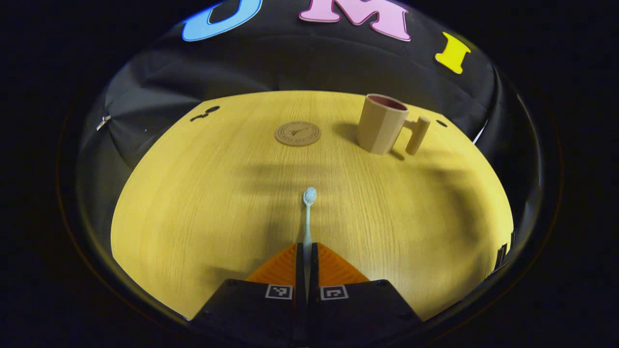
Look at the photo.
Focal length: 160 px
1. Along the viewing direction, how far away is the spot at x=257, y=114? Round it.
37 centimeters
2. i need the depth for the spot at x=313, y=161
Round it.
25 centimeters
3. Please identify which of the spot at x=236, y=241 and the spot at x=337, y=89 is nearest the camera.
the spot at x=236, y=241
